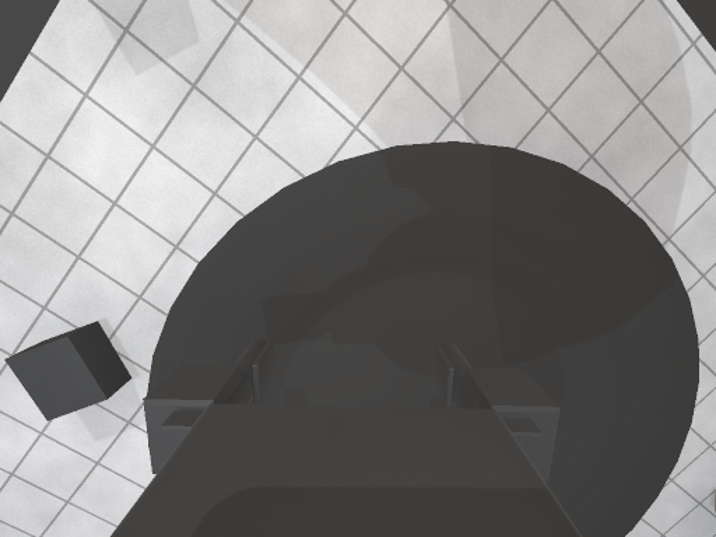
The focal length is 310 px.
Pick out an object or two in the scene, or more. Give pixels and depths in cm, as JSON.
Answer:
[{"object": "block", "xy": [70, 371], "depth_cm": 13.4}, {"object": "plate", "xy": [473, 284], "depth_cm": 15.0}]

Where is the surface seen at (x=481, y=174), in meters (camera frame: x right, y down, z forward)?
(0.050, -0.038, 0.126)

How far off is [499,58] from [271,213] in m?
0.116

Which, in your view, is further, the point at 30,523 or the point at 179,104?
the point at 30,523

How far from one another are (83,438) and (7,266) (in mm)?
91

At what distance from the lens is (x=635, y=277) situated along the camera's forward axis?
14.2cm

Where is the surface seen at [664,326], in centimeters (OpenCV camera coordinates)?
(14.4, 2.7, 14.7)

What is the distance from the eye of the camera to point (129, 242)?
5.51 inches

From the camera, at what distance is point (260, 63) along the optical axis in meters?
0.128

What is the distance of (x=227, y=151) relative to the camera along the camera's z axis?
0.134m

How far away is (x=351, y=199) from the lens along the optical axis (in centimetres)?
12.6

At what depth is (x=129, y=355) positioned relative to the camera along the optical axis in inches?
5.96

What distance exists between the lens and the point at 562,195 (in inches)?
5.10

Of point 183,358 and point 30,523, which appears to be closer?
point 183,358

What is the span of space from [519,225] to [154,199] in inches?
6.27

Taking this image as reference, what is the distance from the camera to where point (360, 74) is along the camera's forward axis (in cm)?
13.1

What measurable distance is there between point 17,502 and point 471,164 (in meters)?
0.281

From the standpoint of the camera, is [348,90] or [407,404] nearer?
[348,90]
